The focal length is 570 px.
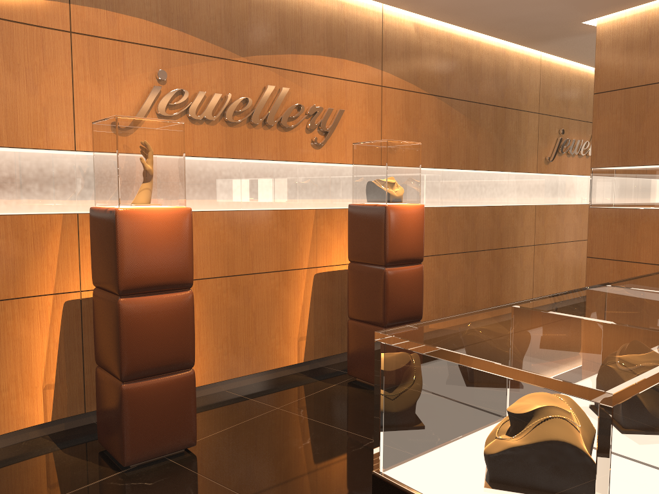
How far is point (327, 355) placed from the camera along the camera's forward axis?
17.0 feet

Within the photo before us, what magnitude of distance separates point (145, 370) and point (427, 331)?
2262mm

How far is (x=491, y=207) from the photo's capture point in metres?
6.67

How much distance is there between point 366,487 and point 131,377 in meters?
1.43

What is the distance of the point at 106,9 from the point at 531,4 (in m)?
3.68

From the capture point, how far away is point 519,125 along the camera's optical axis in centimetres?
691

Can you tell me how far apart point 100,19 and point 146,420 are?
2.57 m

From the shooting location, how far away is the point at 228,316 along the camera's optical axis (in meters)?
4.51

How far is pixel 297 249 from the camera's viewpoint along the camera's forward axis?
16.0ft

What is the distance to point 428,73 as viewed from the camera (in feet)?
19.0

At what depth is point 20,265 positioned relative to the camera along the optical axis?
351cm

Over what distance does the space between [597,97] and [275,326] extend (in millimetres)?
3952

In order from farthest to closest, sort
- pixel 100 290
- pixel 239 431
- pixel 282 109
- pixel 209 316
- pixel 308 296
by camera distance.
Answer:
pixel 308 296 > pixel 282 109 > pixel 209 316 > pixel 239 431 > pixel 100 290

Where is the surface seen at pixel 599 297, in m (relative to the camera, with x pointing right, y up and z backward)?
(0.93, -0.17, -1.96)

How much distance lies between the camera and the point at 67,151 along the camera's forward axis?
3.66 m

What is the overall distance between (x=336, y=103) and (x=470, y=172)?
2057mm

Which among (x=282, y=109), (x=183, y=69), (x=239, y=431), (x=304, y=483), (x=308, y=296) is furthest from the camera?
(x=308, y=296)

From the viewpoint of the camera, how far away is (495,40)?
21.3 feet

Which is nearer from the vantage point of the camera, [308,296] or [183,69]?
[183,69]

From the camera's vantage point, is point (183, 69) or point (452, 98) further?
point (452, 98)

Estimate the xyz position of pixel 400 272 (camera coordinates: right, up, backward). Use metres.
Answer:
(0.57, -0.20, -4.56)

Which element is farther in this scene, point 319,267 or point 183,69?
point 319,267

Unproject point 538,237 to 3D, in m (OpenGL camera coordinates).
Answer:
(2.70, 0.12, -7.37)
